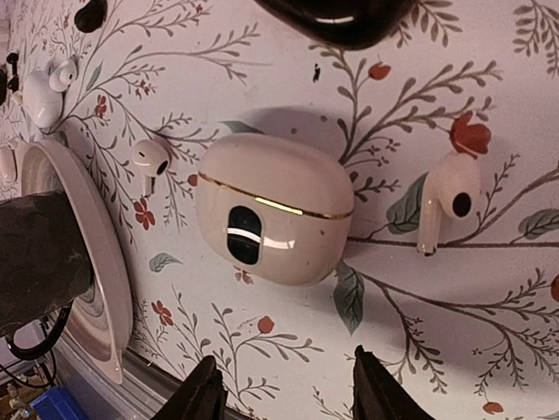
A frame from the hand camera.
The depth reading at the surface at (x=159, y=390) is two hundred seventeen millimetres.
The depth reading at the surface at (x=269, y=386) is one hundred forty-one millimetres.
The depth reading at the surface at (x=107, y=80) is one hundred fifty-two millimetres.
